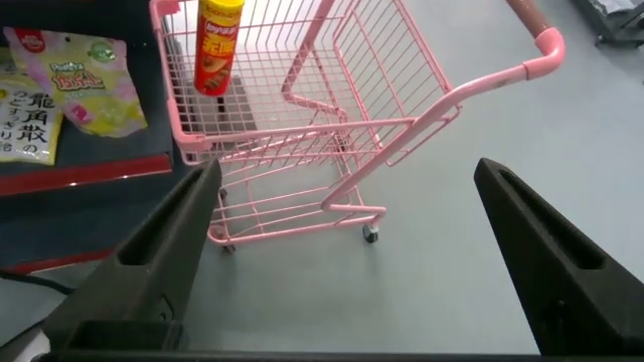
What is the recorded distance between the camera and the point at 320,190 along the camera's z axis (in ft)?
4.105

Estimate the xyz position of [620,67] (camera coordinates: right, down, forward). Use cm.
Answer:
(181.8, -70.0, 203.5)

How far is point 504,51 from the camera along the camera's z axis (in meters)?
1.981

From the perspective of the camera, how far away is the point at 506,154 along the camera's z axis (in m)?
1.568

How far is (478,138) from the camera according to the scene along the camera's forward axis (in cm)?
154.3

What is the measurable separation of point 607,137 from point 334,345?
1.827m

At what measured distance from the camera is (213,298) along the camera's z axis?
1.058 meters

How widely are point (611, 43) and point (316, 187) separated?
7.130 ft

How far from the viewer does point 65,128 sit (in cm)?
65.7

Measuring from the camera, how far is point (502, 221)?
0.340 ft

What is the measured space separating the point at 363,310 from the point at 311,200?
0.423 m

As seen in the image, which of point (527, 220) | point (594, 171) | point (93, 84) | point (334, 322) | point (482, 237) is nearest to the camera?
point (527, 220)

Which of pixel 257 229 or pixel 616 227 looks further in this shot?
pixel 616 227

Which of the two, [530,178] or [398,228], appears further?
[530,178]

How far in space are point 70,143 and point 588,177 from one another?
6.820 ft

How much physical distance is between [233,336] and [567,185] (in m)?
1.637

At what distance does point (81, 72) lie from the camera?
553mm

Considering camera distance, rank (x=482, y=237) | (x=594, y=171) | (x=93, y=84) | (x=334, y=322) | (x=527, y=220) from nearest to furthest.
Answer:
(x=527, y=220) < (x=93, y=84) < (x=334, y=322) < (x=482, y=237) < (x=594, y=171)

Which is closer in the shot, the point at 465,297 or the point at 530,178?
the point at 465,297

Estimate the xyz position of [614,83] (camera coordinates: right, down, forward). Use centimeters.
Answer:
(172.1, -58.1, 196.3)

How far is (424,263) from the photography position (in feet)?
4.080

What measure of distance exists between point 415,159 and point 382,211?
0.411 meters

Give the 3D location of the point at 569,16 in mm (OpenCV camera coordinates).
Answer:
(1579, -1063, 2127)
